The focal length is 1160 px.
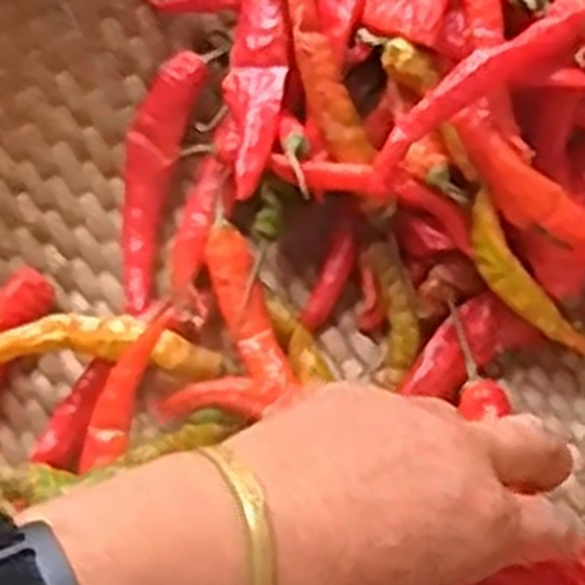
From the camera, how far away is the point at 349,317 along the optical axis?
1.467ft

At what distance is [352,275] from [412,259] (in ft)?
0.082

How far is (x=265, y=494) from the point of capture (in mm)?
303

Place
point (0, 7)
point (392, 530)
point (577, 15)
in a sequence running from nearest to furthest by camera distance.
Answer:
point (392, 530) < point (577, 15) < point (0, 7)

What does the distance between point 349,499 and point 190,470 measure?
44mm

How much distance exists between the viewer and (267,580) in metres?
0.291

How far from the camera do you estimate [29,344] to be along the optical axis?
41.9cm

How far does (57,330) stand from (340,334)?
0.107 m

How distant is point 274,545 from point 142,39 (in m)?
0.240

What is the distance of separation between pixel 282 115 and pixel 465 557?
6.88 inches

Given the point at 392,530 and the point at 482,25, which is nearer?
the point at 392,530

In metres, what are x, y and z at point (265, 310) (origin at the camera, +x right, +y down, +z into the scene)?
(-0.010, 0.007, 0.429)

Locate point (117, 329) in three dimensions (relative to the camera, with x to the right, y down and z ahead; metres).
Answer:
(-0.064, 0.013, 0.423)

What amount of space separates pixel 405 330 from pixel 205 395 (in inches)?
3.05

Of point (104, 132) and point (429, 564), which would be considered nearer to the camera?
point (429, 564)

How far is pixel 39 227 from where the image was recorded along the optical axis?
0.453 meters

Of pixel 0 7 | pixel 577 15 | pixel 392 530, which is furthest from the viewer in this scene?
pixel 0 7

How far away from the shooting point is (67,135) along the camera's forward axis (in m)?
0.453

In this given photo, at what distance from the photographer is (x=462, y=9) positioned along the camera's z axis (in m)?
0.398

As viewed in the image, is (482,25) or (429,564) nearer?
(429,564)

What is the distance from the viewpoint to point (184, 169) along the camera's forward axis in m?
0.458

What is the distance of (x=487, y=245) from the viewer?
407 millimetres

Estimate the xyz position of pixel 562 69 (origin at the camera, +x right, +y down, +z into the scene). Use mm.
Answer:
(91, -75, 393)
